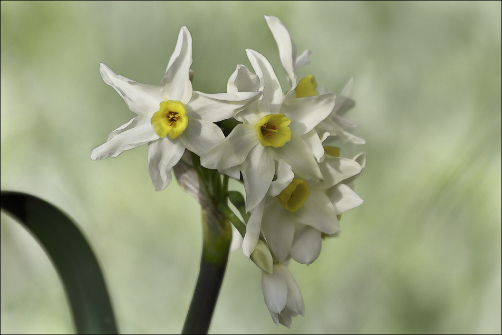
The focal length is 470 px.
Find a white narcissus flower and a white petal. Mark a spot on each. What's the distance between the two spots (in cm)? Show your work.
White narcissus flower: pixel (170, 115), depth ≈ 11.3 cm
White petal: pixel (179, 70), depth ≈ 11.3 cm
Offset across the image ≈ 1.1 cm
Depth offset = 11.3 - 11.3 = 0.0 cm
Straight-line distance = sqrt(offset across the image^2 + depth offset^2) = sqrt(1.1^2 + 0.0^2) = 1.1 cm
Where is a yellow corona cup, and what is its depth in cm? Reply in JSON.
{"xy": [170, 119], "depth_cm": 11.3}
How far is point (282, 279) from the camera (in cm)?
11.8
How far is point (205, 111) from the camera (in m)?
0.113
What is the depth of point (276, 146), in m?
0.115
